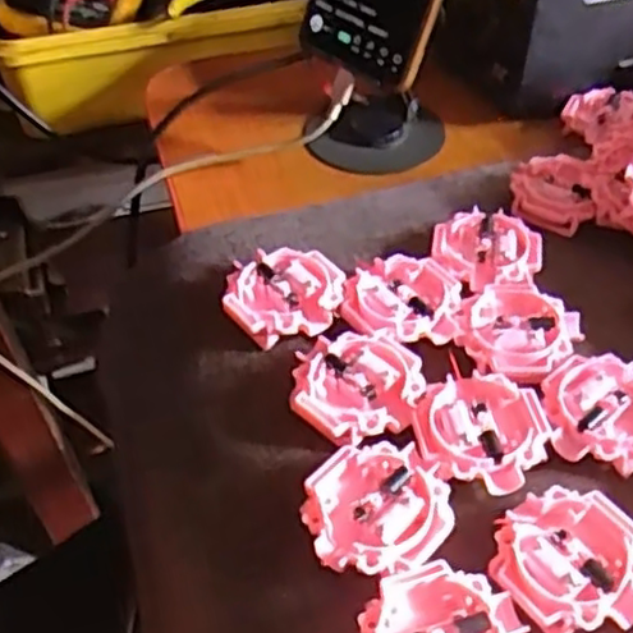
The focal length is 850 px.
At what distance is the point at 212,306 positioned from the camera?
1.328 feet

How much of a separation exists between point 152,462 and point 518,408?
154mm

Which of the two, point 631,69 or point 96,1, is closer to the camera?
point 631,69

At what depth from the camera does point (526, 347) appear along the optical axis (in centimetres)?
35.9

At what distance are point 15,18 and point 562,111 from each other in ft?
1.25

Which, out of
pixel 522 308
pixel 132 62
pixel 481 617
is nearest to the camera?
pixel 481 617

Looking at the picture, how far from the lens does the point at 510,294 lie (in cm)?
38.7

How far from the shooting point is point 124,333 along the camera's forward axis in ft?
1.36

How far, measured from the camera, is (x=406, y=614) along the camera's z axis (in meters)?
0.28

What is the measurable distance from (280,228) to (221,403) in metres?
0.12

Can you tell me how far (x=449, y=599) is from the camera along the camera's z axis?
0.934 ft

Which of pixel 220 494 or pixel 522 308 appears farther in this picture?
pixel 522 308

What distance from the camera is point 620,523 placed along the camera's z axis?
29.9 centimetres

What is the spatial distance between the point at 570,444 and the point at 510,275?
98mm

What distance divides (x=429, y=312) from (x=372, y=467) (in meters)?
0.09

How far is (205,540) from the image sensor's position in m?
0.34

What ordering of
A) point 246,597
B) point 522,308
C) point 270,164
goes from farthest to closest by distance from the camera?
point 270,164
point 522,308
point 246,597

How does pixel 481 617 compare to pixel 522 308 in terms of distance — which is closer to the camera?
pixel 481 617

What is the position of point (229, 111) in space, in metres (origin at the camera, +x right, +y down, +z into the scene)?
(-0.052, -0.127, 0.534)

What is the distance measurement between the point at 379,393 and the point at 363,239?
11.0 centimetres

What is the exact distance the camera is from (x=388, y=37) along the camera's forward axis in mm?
435

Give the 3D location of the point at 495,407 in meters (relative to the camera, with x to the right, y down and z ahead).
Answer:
(0.074, 0.038, 0.344)

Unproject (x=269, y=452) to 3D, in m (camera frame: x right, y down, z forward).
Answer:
(-0.018, 0.055, 0.347)
